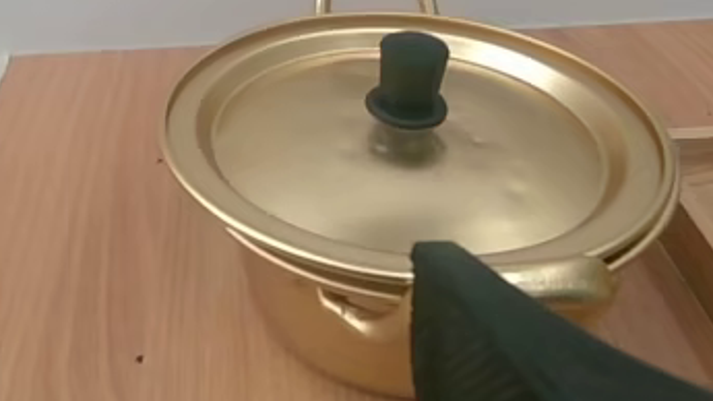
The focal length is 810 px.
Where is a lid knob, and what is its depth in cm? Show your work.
Location: (406, 100)
Edge pixels: (407, 32), (407, 129)
Size in the image = 129 - 32 = 97 px
Physical size ≈ 3.2 cm
Distance = focal length · physical size / size in the image = 810 · 3.2 / 97 = 26.7 cm
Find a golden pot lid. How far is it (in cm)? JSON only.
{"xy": [319, 131], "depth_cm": 27.6}
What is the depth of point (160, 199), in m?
0.365
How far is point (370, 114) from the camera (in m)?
0.280
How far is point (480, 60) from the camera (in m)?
0.322
